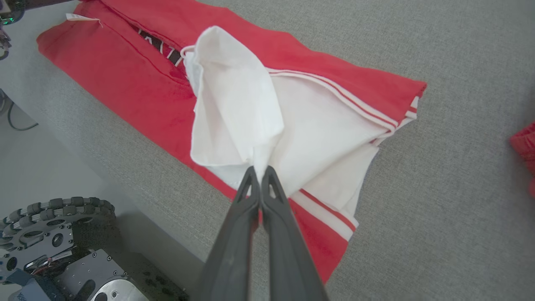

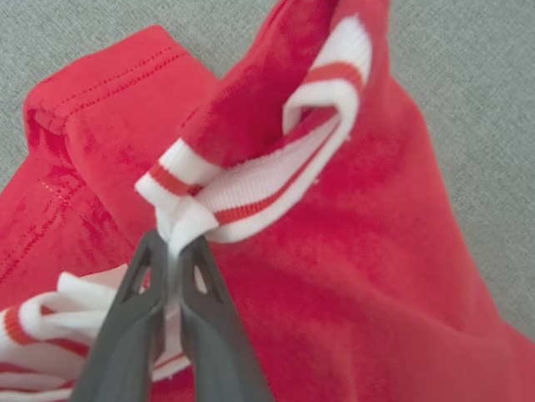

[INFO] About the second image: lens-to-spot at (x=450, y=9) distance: 7.9 inches.
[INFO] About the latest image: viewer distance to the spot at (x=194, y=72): 6.5 inches.
